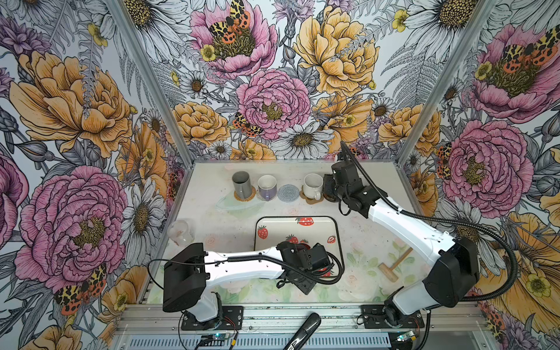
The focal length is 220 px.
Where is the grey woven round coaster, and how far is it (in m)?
(288, 192), 1.102 m
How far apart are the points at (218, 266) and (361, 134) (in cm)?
98.3
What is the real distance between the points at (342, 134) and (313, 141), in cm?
15.4
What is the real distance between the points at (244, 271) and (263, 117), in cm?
79.0
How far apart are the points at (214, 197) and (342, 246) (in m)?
0.640
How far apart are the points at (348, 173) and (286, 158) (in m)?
0.708
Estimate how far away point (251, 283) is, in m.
0.828
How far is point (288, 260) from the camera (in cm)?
53.4
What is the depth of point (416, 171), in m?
1.159
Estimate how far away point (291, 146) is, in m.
1.222
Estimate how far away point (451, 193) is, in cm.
90.8
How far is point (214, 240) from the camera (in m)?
0.941
